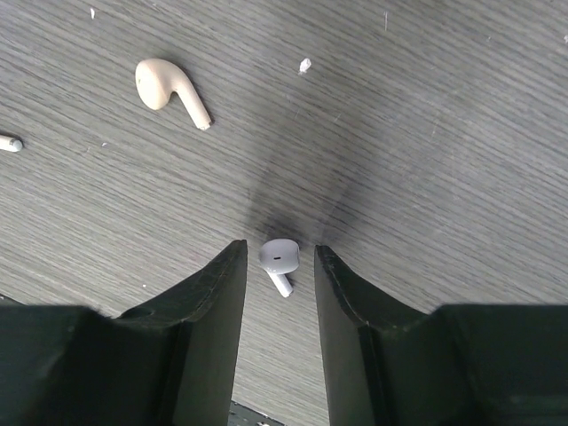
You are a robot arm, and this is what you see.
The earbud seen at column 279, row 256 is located 0.1 inches from the end effector's fingertips.
